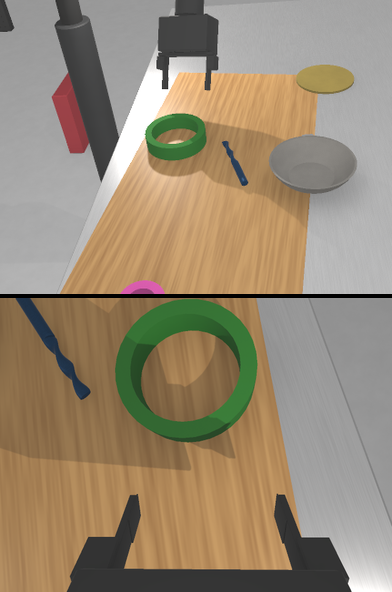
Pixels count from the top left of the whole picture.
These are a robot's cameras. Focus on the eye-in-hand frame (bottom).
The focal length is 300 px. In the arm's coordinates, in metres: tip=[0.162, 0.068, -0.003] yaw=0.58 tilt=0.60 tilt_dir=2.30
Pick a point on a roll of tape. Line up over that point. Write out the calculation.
Roll of tape: at (167, 327)
Going straight down, the gripper lands at: (212, 499)
Gap right in the image ~ -0.032 m
Gap up in the image ~ 0.125 m
Image right, in the arm's axes = (cos(yaw), sin(yaw)) = (cos(0.58), sin(0.58)) = (0.836, 0.548)
Image up, in the arm's axes = (-sin(yaw), cos(yaw)) = (-0.548, 0.836)
Move = gap right * image right + gap up * image up = -0.032 * (0.836, 0.548) + 0.125 * (-0.548, 0.836) = (-0.095, 0.087) m
Target = tip + move = (0.162, 0.068) + (-0.095, 0.087) = (0.067, 0.155) m
Length of the move = sqrt((-0.095)**2 + 0.087**2) = 0.129 m
Already lined up (within 0.02 m)? 0.129 >= 0.02, so no
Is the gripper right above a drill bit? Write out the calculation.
Drill bit: at (52, 345)
Going straight down, the gripper lands at: (212, 499)
Gap right in the image ~ -0.125 m
Gap up in the image ~ 0.119 m
Image right, in the arm's axes = (cos(yaw), sin(yaw)) = (cos(0.58), sin(0.58)) = (0.836, 0.548)
Image up, in the arm's axes = (-sin(yaw), cos(yaw)) = (-0.548, 0.836)
Move = gap right * image right + gap up * image up = -0.125 * (0.836, 0.548) + 0.119 * (-0.548, 0.836) = (-0.170, 0.031) m
Target = tip + move = (0.162, 0.068) + (-0.170, 0.031) = (-0.008, 0.099) m
Length of the move = sqrt((-0.170)**2 + 0.031**2) = 0.173 m
Lined up (within 0.02 m)? 0.173 >= 0.02, so no
